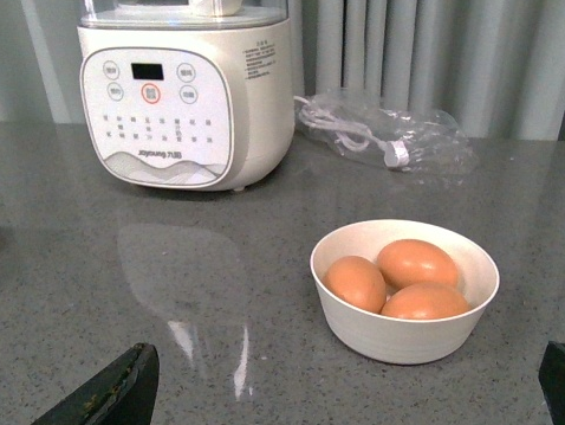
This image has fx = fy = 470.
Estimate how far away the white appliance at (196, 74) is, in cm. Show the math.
Physical size ≈ 20.4 cm
Edges: (80, 76), (289, 73)
Size in the image = √((289 − 80)² + (76 − 73)²) = 209 px
Distance from the camera = focal length × physical size ÷ size in the image = 470 × 20.4 ÷ 209 = 45.9 cm
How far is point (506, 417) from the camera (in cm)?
25.7
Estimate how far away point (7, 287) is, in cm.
36.2
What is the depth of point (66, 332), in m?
0.317
